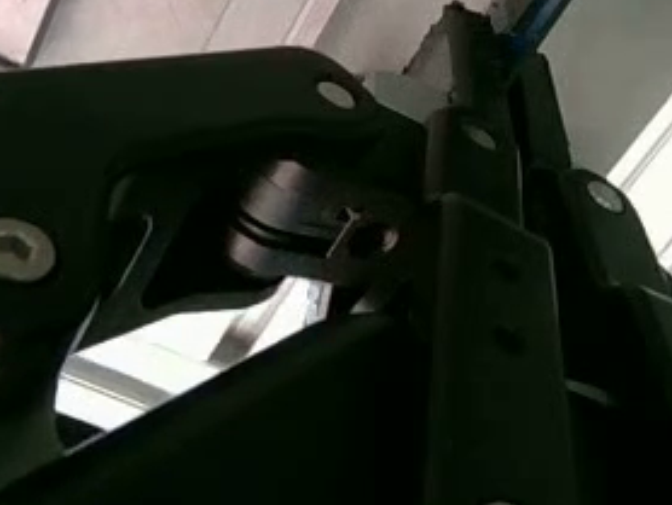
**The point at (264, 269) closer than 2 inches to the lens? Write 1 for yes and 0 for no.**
0

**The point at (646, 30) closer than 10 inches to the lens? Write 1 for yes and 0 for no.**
1

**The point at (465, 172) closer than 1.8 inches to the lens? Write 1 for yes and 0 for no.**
0

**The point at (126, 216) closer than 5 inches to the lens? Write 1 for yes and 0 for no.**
1

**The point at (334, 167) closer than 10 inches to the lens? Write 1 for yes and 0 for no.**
1

